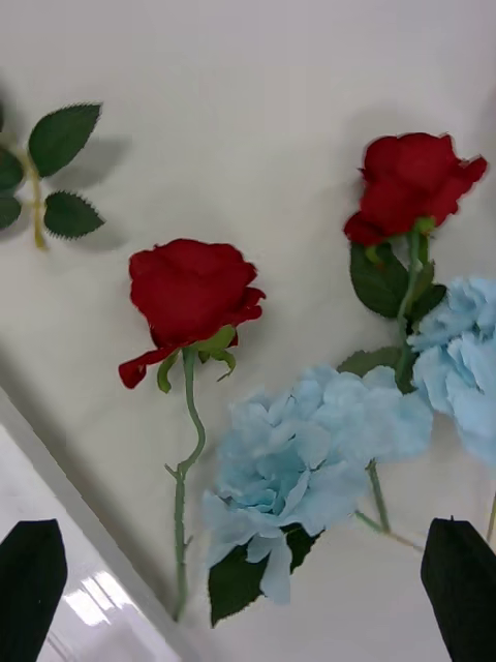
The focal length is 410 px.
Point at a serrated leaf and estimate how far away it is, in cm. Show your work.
Pixel: (54, 141)
Opposite edges: (46, 116), (80, 150)
Size in the image = sqrt((80 - 46)^2 + (150 - 116)^2) = 48 px
Real size ≈ 2.6 cm
Distance = focal length * real size / size in the image = 410 * 2.6 / 48 = 22.2 cm
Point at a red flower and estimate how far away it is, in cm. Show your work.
Pixel: (180, 293)
Opposite edges: (147, 250), (197, 340)
Size in the image = sqrt((197 - 147)^2 + (340 - 250)^2) = 103 px
Real size ≈ 5.8 cm
Distance = focal length * real size / size in the image = 410 * 5.8 / 103 = 23.1 cm
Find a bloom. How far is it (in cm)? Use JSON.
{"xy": [457, 362], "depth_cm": 25.9}
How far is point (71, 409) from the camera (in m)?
0.28
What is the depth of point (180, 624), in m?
0.31
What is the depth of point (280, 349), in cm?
30.9
